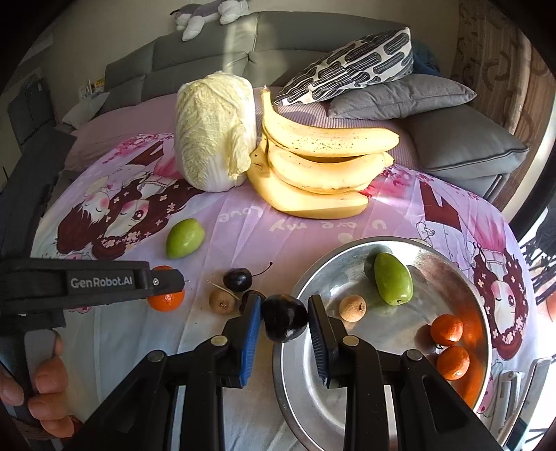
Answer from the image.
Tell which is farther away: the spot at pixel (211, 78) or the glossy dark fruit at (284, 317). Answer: It's the spot at pixel (211, 78).
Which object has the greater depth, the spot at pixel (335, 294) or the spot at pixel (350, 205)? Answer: I'd go with the spot at pixel (350, 205).
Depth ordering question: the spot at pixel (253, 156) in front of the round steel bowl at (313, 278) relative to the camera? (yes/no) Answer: no
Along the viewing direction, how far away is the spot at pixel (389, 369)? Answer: Somewhere near 2.6 in.
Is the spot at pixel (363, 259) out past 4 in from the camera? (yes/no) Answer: yes
